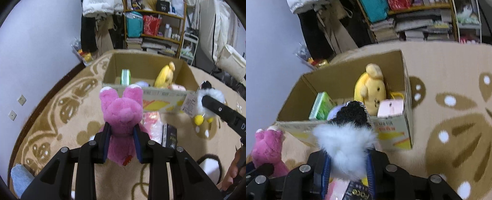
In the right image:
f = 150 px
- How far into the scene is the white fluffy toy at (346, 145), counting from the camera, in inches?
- Maybe 3.9 inches.
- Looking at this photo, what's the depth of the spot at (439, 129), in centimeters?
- The spot at (439, 129) sits about 24.8 centimeters away.
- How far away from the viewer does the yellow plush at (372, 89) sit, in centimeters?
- Maybe 26.2 centimeters.
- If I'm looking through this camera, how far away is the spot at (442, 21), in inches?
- About 36.3 inches.
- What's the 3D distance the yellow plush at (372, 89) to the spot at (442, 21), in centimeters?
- My estimate is 104.9 centimeters.
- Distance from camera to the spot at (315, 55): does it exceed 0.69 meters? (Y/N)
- Y
